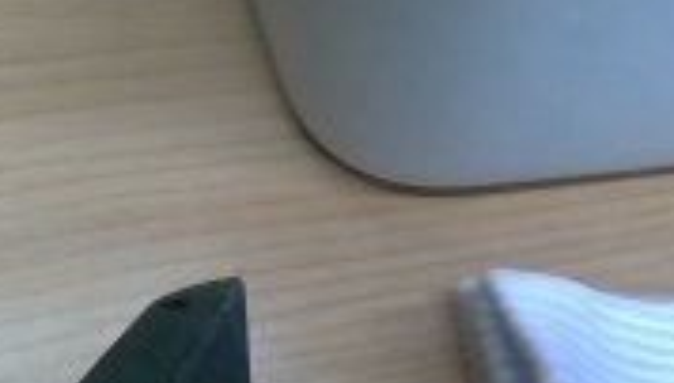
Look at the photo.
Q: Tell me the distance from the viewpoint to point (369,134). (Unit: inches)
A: 8
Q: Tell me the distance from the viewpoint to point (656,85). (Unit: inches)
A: 8
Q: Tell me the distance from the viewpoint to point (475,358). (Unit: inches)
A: 8
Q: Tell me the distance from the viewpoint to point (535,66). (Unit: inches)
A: 7
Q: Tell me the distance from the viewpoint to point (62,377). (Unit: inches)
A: 7
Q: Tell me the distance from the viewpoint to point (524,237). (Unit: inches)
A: 9
